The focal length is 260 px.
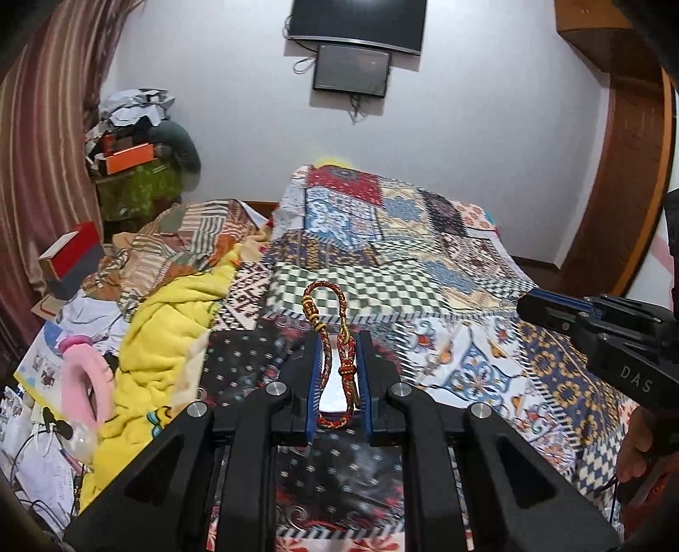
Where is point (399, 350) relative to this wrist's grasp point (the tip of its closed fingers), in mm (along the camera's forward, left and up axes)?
(184, -75, -61)

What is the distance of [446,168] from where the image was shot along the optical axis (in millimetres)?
1461

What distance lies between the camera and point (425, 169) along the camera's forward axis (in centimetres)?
147.1

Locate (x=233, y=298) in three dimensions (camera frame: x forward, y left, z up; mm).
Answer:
(359, 157, -36)

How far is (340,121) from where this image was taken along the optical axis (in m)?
1.307

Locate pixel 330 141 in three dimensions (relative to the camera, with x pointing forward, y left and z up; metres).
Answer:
(1.375, 0.055, 0.769)

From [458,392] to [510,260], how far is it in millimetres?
618

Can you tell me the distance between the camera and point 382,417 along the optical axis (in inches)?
2.71

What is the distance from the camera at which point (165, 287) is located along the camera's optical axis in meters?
0.371

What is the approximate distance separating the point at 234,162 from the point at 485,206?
5.587ft

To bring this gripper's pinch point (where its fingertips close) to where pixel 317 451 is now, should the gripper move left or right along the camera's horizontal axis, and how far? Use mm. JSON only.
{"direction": "left", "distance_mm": 21}

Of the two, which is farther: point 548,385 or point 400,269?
point 400,269

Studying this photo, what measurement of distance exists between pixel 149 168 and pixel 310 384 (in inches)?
60.19

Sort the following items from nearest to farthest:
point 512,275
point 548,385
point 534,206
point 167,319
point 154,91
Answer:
1. point 548,385
2. point 167,319
3. point 512,275
4. point 154,91
5. point 534,206

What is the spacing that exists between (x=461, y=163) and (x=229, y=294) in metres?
1.597

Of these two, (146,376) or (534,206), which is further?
(534,206)

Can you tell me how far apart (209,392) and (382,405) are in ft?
0.850

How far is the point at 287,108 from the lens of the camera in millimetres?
1248

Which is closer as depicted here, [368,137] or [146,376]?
[146,376]

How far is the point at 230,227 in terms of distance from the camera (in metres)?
0.909

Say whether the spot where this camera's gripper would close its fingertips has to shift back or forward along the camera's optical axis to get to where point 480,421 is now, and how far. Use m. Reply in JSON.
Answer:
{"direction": "back", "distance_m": 0.071}

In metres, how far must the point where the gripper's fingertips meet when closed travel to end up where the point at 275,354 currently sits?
0.177

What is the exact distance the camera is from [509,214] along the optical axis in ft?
5.319

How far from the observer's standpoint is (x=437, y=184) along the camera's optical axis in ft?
5.018

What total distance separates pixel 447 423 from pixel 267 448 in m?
0.052

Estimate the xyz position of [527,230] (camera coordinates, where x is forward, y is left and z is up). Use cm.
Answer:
(169.1, -150.6, 34.8)

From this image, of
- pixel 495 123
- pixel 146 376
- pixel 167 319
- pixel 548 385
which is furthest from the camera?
pixel 495 123
